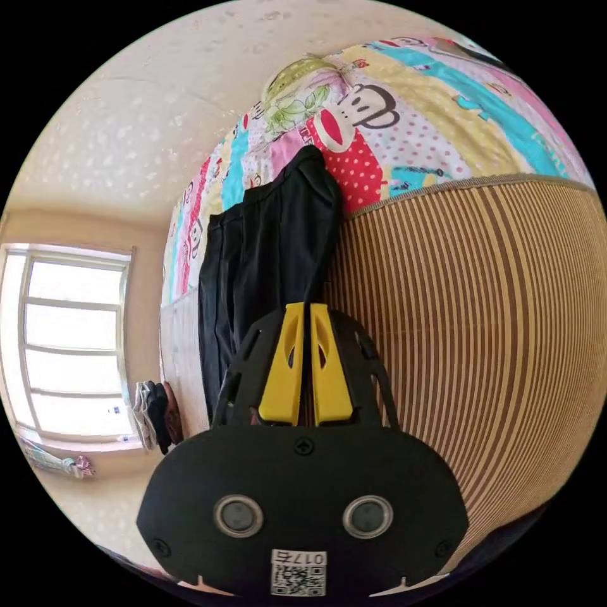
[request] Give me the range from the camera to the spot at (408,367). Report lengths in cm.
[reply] About 14.2 cm
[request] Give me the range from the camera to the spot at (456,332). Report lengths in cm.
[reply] About 11.5 cm
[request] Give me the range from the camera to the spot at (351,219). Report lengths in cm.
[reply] About 18.1 cm
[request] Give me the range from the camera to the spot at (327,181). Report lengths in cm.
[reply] About 18.4 cm
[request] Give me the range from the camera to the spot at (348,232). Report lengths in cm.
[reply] About 18.5 cm
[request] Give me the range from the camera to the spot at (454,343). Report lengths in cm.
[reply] About 11.6 cm
